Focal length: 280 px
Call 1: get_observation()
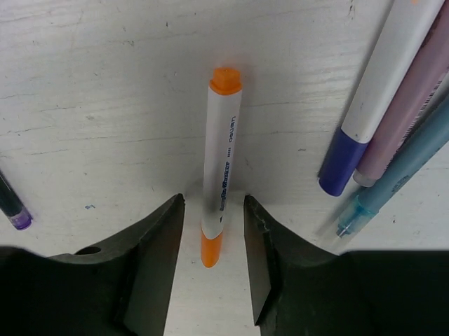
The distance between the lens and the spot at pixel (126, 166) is 14.4 cm.
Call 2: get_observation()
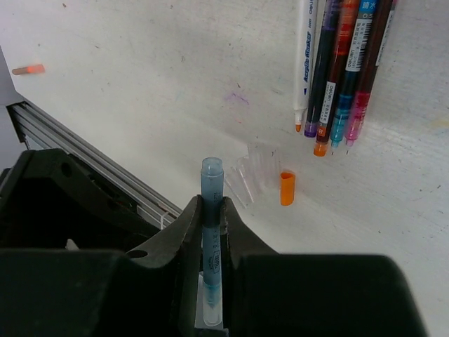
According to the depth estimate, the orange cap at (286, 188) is 25.0 cm from the camera.
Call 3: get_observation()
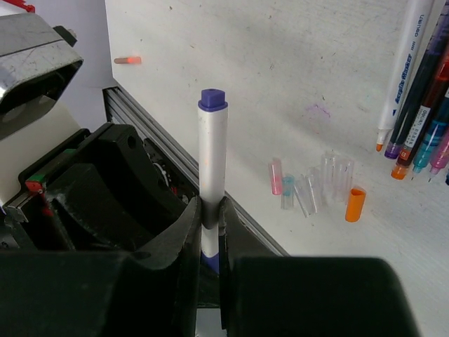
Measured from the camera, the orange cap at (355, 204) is 24.8 cm away.
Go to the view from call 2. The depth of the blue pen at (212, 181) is 13.2 cm.
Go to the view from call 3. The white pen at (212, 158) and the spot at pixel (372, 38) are 16.7 cm apart.
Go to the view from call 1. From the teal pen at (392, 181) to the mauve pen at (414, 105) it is 3.6 cm.
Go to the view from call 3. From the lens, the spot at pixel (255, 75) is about 30.2 cm away.
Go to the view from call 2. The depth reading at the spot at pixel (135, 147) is 38.7 cm.
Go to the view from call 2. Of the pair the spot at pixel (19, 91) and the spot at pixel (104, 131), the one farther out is the spot at pixel (19, 91).
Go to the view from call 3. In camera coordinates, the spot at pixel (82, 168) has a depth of 12.6 cm.
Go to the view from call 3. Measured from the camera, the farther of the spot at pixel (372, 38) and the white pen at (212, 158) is the spot at pixel (372, 38).
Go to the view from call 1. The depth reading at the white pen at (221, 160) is 12.1 cm.
